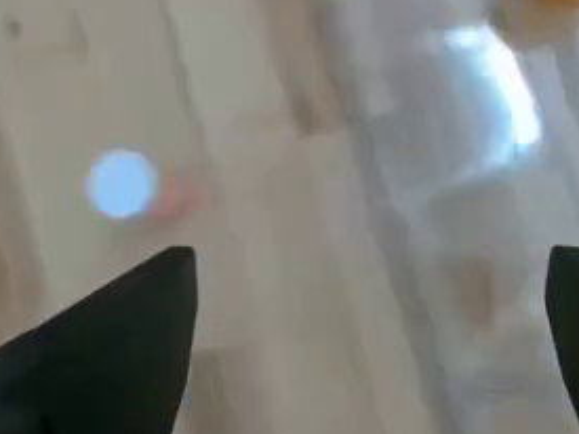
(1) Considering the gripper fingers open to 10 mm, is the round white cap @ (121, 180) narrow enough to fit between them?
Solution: no
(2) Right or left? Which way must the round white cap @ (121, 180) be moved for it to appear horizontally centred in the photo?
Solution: right
